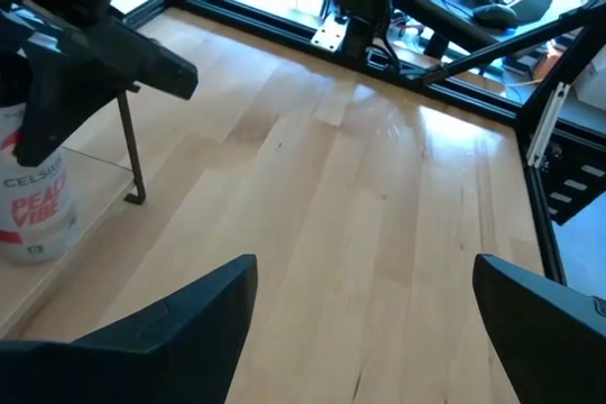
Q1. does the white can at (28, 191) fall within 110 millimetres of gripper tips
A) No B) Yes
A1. A

